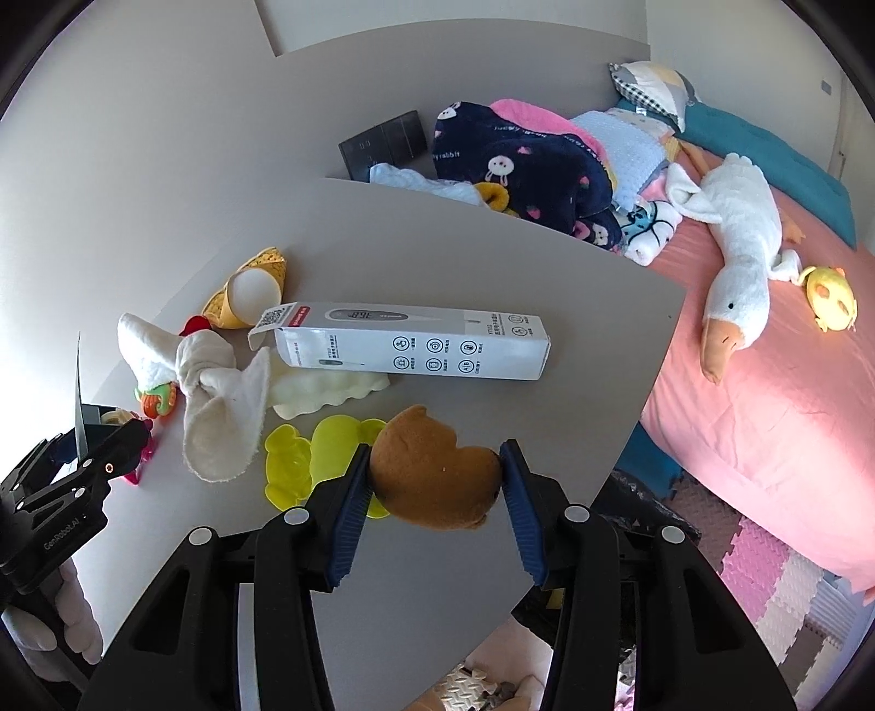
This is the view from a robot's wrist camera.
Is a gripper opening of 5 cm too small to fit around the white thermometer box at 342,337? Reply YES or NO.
NO
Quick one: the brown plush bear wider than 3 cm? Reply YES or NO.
YES
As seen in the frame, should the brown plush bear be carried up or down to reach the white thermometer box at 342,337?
up
